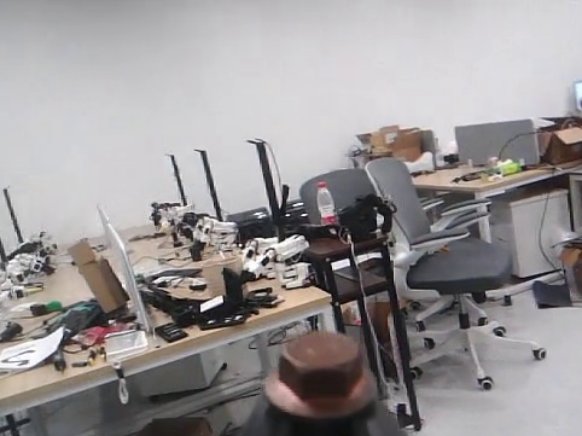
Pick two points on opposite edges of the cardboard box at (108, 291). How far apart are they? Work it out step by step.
True size ≈ 19.6 cm
Edge pixels: (91, 262), (118, 308)
Size in pixels = sqrt((118 - 91)^2 + (308 - 262)^2) = 53 px
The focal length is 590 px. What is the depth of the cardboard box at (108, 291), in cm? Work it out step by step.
Distance = focal length * true size / size in pixels = 590 * 19.6 / 53 = 218.2 cm
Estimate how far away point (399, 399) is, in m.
2.694
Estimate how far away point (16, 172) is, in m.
3.916
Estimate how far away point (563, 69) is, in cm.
521.1
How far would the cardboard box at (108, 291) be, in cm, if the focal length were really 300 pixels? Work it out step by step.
Distance = focal length * true size / size in pixels = 300 * 19.6 / 53 = 110.9 cm
